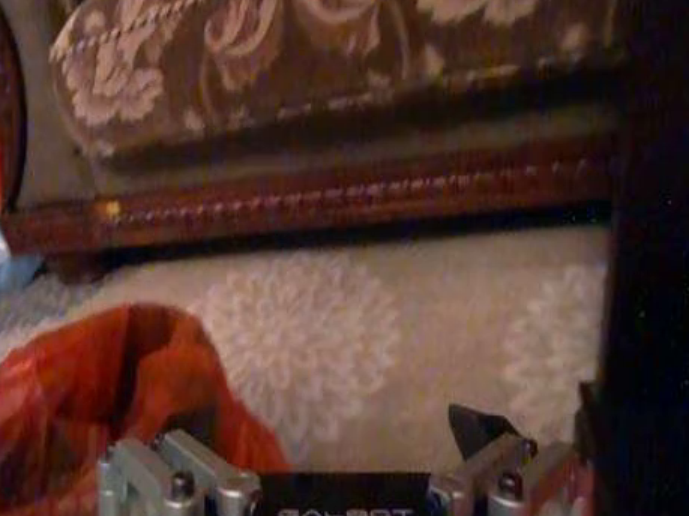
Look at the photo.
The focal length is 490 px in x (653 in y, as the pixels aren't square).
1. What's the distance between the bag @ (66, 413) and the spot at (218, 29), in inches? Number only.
19.7
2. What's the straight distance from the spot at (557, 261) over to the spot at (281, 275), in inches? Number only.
20.3
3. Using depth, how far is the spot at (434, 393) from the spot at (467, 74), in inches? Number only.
13.7
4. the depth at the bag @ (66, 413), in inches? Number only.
17.1
